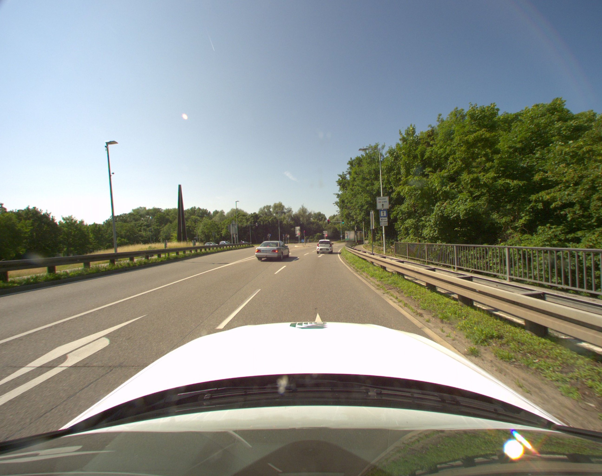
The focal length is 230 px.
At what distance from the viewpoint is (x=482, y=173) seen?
10.5 m

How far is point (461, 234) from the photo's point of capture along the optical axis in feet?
38.4

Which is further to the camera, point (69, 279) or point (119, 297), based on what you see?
point (69, 279)

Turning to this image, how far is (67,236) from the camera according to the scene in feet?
225

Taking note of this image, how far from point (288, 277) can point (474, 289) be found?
6.64m

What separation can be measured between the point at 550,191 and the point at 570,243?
2.03 m

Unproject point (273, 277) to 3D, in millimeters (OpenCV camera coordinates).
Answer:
(-1301, 1644, 9133)

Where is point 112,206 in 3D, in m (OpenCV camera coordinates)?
(-13.57, -2.08, 15.86)

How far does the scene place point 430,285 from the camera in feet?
17.7

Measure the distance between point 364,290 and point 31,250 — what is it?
87.0 m

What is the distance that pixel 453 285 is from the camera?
4.34 meters

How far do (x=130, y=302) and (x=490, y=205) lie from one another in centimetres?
1496

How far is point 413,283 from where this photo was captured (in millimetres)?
6670

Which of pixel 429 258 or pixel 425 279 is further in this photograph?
pixel 429 258

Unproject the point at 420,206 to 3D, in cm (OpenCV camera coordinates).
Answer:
(644, -169, 1262)

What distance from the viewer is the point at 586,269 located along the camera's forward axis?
7.62 m

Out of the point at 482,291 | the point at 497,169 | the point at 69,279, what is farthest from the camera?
the point at 497,169

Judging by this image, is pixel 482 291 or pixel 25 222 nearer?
pixel 482 291

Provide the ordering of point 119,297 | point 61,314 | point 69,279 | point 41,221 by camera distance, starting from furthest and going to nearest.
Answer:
point 41,221 > point 69,279 > point 119,297 > point 61,314

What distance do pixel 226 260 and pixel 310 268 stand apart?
8.27 metres

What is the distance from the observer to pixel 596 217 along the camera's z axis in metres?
8.42

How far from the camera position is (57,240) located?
60.2 metres

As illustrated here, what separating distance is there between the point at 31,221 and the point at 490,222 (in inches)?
3580
